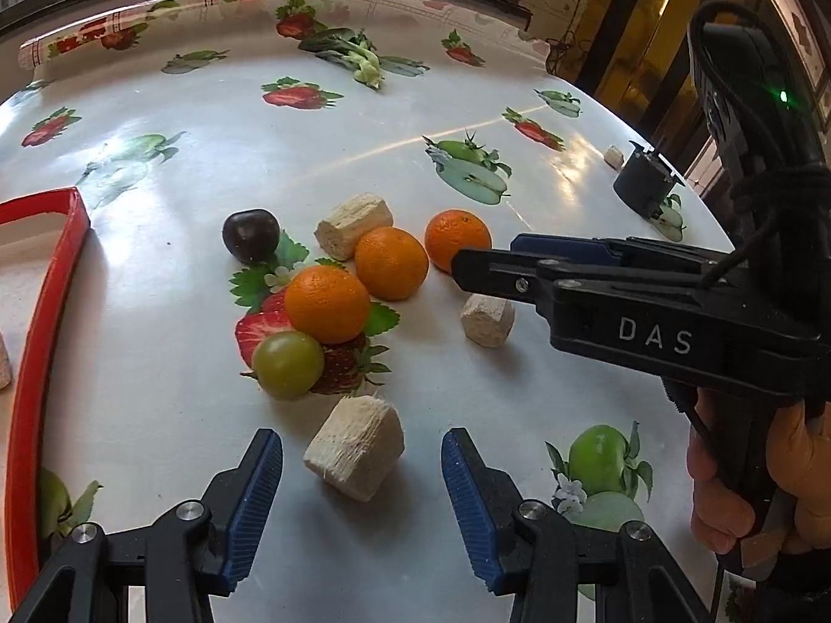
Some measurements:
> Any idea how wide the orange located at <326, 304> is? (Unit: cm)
3.5 centimeters
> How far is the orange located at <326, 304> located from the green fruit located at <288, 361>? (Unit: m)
0.027 meters
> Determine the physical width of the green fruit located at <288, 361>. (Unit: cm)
2.5 centimeters
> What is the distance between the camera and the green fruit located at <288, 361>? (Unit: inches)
5.4 inches
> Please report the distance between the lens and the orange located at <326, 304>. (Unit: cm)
14.7 centimeters
